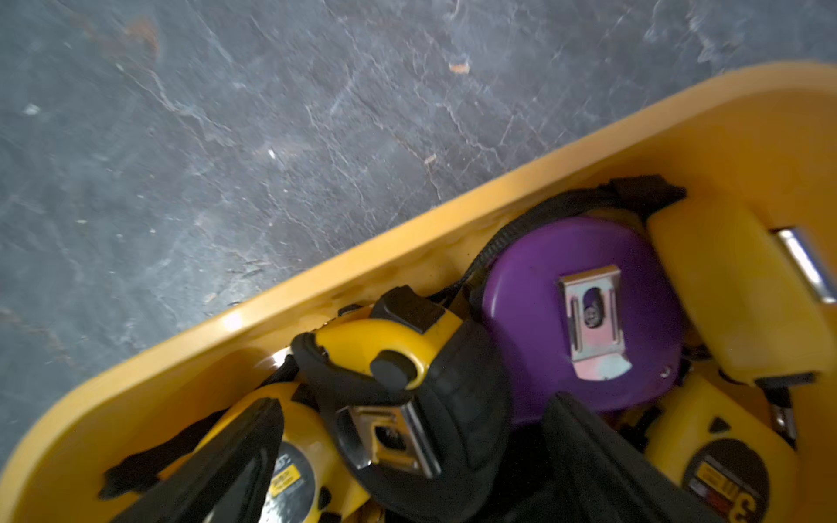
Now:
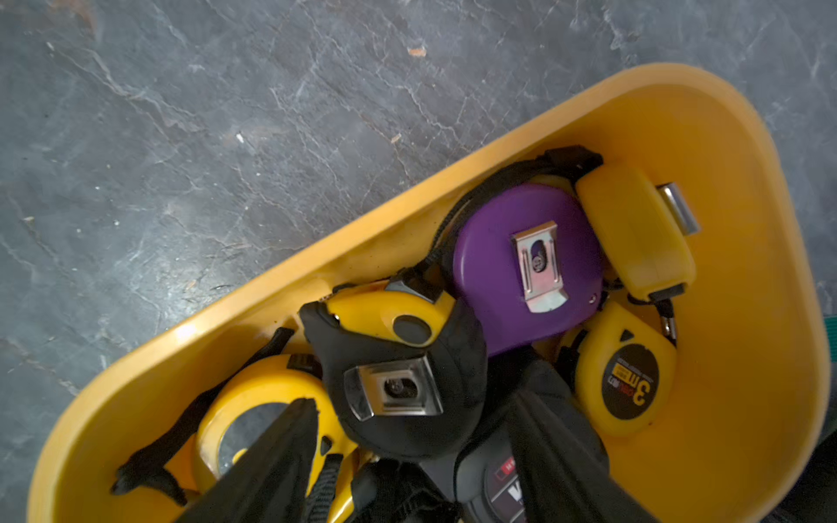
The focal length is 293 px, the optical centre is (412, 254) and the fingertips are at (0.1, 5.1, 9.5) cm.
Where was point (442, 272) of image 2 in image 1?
[471, 312]
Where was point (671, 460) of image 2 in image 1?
out of view
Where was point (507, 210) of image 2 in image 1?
[555, 245]
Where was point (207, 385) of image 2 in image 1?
[215, 405]
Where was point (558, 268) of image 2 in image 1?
[620, 326]
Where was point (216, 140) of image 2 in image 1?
[249, 155]
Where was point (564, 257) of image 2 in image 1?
[629, 313]
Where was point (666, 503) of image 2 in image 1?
out of view
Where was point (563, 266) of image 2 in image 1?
[627, 324]
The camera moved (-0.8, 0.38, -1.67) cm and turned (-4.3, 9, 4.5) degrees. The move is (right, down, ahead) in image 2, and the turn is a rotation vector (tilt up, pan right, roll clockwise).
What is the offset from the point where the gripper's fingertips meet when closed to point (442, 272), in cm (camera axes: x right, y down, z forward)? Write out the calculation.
In image 1: (471, 312)
Lens distortion: small
Without the rotation = (471, 312) rotated by (4.3, -9, -4.5) degrees = (427, 286)
Disparity in x = 427 - 442 = -15 px
Pixels from centre = 427 - 412 = 15 px
Depth = (focal length * move right - pixels from centre * move ahead) / disparity = (293 * (-0.8) - 15 * (-1.67)) / (-15) = (-234.4 - (-25.05)) / (-15) = -209.35 / (-15) = 14.0 cm
Right of the camera = (x - centre x) * depth / focal length = (442 - 412) * 14.0 / 293 = 1.4 cm
Down from the camera = (y - centre y) * depth / focal length = (272 - 254) * 14.0 / 293 = 0.9 cm
From the fingertips = (right, down, depth) - fingertips = (1.4, 0.9, 14.0) - (0.1, 5.1, 9.5) = (1.3, -4.2, 4.5) cm
Would the fingertips close on that exact spot? no
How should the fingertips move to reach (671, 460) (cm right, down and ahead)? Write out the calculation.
In image 1: out of view, so can't triangulate
Estimated depth ≈ 13.3 cm
Right of the camera ≈ 11.8 cm
Down from the camera ≈ 8.7 cm
From the fingertips = (right, down, depth) - fingertips = (11.8, 8.7, 13.3) - (0.1, 5.1, 9.5) = (11.7, 3.6, 3.8) cm
Would the fingertips close on that exact spot? no
